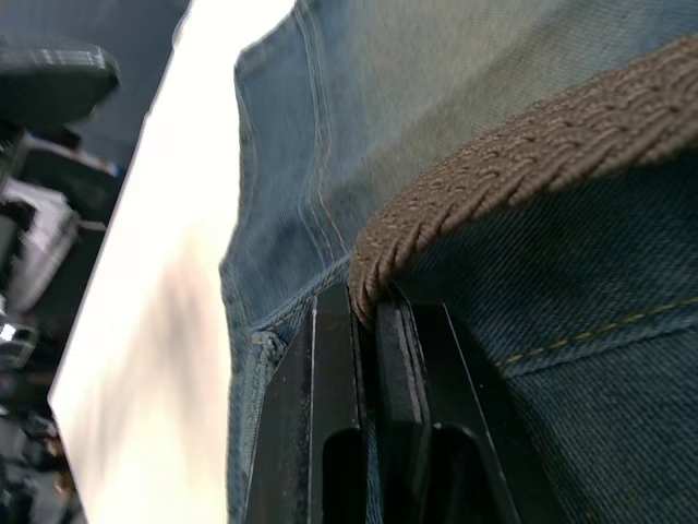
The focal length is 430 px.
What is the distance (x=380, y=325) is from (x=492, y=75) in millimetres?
91

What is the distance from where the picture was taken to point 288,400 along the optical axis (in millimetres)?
63

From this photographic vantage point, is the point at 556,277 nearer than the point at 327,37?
Yes

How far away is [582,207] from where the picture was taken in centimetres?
7.6

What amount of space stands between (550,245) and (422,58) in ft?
0.325

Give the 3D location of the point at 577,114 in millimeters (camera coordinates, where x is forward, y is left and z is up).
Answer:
(69, -37, 23)

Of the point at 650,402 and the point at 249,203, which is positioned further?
the point at 249,203

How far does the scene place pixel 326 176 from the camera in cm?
16.2

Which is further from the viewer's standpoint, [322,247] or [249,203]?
[249,203]

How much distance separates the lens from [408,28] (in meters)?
0.159

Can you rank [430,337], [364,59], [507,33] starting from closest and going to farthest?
[430,337]
[507,33]
[364,59]

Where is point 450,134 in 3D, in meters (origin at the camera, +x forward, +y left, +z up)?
(0.129, -0.031, 0.037)

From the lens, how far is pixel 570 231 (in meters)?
0.079

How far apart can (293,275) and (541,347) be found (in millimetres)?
89

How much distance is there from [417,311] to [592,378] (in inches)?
1.36

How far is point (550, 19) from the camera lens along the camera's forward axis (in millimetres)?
108

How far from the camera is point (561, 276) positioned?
8.1 cm

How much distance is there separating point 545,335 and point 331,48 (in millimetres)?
171

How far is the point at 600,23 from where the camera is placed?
97 millimetres

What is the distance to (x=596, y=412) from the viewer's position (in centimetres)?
7.4

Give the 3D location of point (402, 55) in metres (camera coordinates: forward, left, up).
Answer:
(0.161, -0.020, 0.076)

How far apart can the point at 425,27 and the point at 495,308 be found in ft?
0.367

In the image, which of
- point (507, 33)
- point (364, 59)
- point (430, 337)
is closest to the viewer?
point (430, 337)
